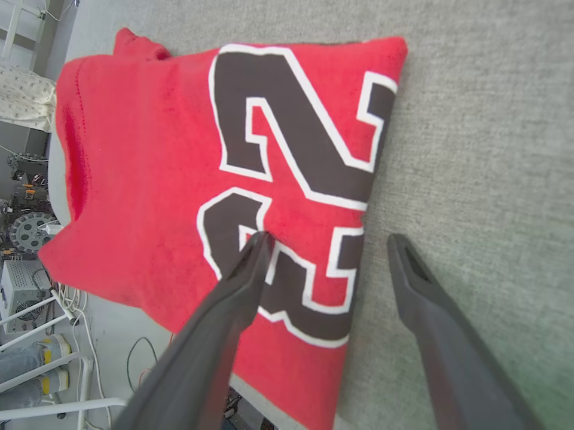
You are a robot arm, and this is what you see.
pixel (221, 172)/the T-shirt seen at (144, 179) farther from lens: T-shirt seen at (144, 179)
